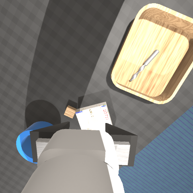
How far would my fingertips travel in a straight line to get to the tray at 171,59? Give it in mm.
240mm away.
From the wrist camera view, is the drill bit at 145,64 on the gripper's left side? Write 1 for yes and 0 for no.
0
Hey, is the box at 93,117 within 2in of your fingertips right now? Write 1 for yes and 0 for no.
0
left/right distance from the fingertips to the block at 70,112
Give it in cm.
My estimate is 5.7cm left.
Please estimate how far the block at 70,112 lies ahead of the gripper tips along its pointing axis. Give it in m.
Looks like 0.130m.
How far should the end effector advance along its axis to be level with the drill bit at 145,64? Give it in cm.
About 11.5cm.
